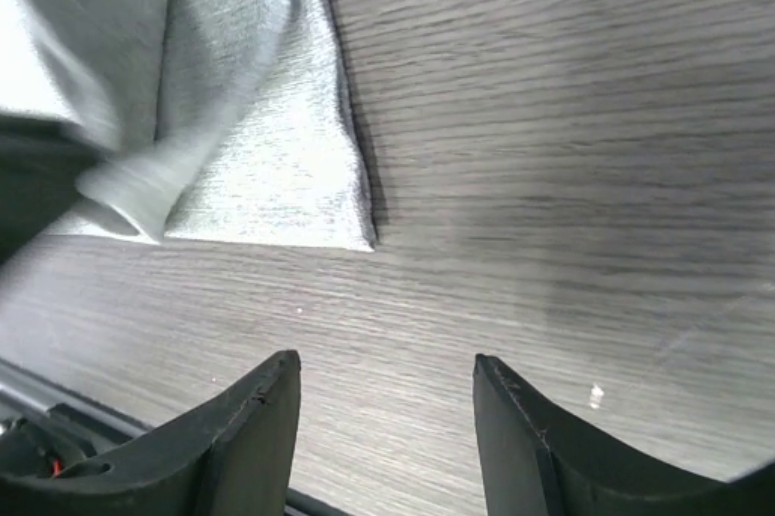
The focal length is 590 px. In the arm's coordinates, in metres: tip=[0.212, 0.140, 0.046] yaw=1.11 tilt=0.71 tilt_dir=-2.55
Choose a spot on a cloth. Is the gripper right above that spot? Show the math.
Cloth: at (187, 47)
Going straight down, the gripper lands at: (456, 307)
Gap right in the image ~ -0.099 m
Gap up in the image ~ 0.064 m
Image right, in the arm's axes = (cos(yaw), sin(yaw)) = (cos(1.11), sin(1.11)) = (0.445, 0.896)
Image up, in the arm's axes = (-sin(yaw), cos(yaw)) = (-0.896, 0.445)
Move = gap right * image right + gap up * image up = -0.099 * (0.445, 0.896) + 0.064 * (-0.896, 0.445) = (-0.101, -0.060) m
Target = tip + move = (0.212, 0.140) + (-0.101, -0.060) = (0.111, 0.080) m
Length of the move = sqrt((-0.101)**2 + (-0.060)**2) = 0.117 m
Lined up (within 0.02 m)? 0.117 >= 0.02, so no
